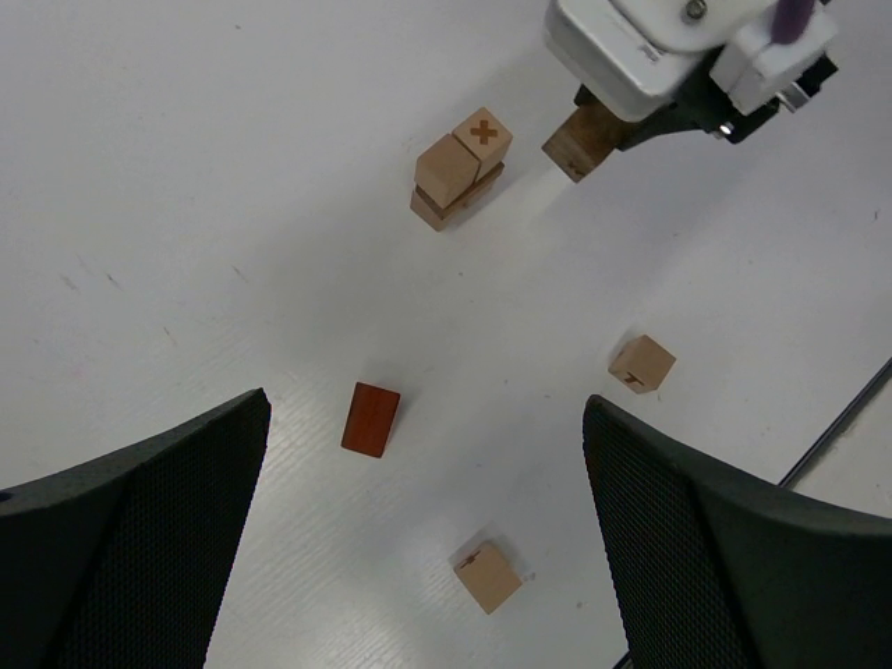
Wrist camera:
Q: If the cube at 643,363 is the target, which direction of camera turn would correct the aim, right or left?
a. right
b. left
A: a
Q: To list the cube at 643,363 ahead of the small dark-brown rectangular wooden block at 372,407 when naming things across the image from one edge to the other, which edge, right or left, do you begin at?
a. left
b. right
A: b
